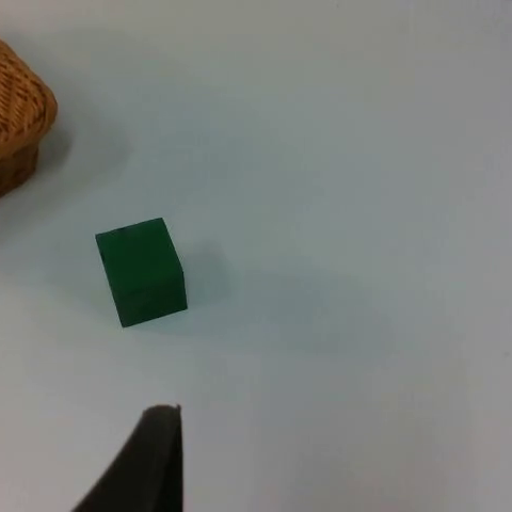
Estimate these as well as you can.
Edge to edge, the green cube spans 5 cm.
